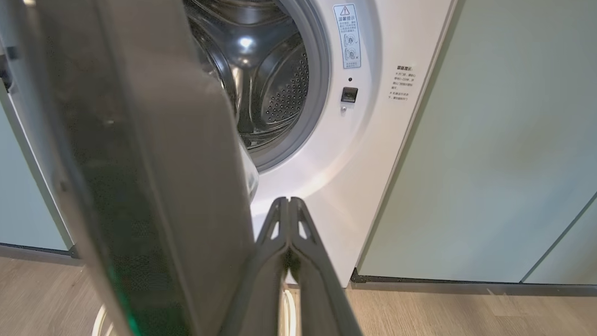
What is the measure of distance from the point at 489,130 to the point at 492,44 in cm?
13.7

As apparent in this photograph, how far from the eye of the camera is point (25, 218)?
0.523 metres

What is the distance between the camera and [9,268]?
2.007 ft

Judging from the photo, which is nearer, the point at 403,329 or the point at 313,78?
the point at 313,78

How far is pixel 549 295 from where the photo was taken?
756 mm

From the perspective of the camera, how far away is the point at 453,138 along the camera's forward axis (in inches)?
17.60

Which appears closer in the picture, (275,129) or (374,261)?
(275,129)

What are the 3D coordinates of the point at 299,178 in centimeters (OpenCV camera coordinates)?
(0.1, 2.0, 49.5)

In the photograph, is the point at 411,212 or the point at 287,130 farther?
the point at 411,212

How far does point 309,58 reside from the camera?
393mm

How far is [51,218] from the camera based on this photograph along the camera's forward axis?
0.525 m

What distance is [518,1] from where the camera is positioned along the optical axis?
0.340m

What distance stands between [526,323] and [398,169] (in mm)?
587

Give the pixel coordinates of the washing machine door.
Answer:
[147, 165]

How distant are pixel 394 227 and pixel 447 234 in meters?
0.117

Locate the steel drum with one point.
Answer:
(269, 82)

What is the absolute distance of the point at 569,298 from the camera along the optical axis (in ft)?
2.473

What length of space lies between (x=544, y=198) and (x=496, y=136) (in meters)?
0.202

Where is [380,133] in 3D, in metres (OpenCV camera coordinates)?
(0.130, -0.054, 0.439)
